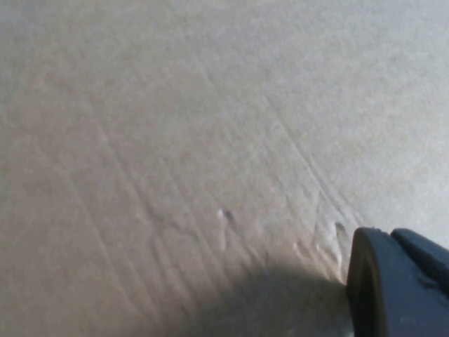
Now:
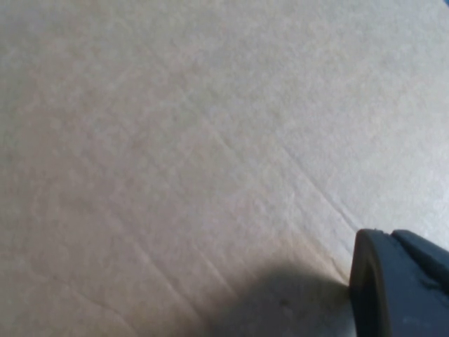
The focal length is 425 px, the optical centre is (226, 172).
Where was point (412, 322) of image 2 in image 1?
on the gripper
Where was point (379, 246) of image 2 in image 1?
on the gripper
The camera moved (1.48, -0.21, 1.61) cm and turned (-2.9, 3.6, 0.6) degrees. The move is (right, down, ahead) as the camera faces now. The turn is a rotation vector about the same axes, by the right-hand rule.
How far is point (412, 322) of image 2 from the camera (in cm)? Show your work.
Match in image 1: it moves with the camera, so can't triangulate
Depth by eye ≈ 7.6 cm
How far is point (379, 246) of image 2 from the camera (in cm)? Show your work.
Match in image 1: it moves with the camera, so can't triangulate
Depth by eye ≈ 10.4 cm
